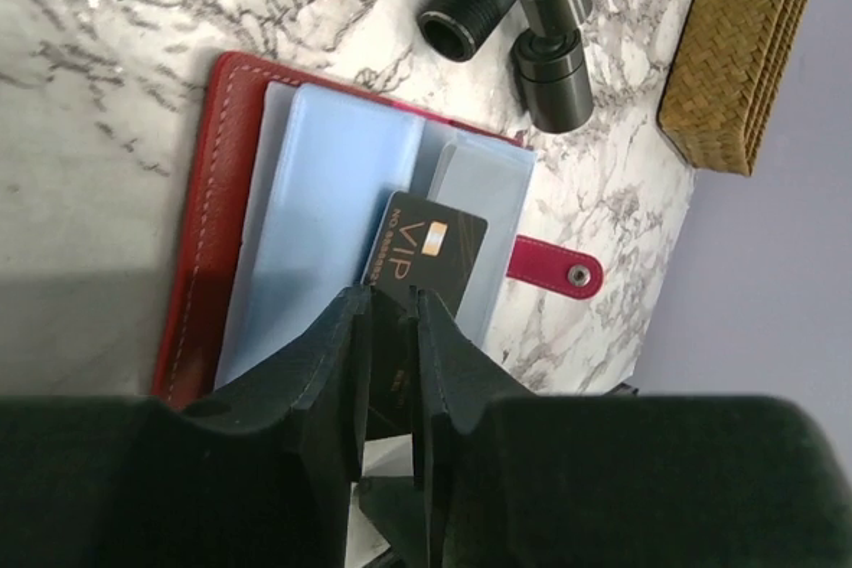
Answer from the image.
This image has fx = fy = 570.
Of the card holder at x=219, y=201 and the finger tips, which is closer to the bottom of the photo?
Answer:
the finger tips
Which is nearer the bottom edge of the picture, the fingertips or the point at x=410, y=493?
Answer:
the point at x=410, y=493
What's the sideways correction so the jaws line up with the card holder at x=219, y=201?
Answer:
left by 37 mm
